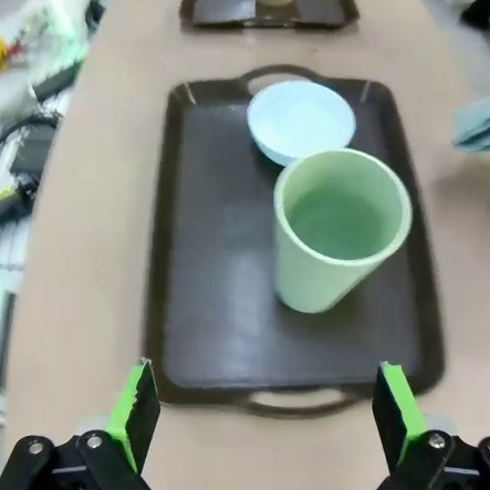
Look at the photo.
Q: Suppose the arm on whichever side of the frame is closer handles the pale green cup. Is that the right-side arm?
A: yes
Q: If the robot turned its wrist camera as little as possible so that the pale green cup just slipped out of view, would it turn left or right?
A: left
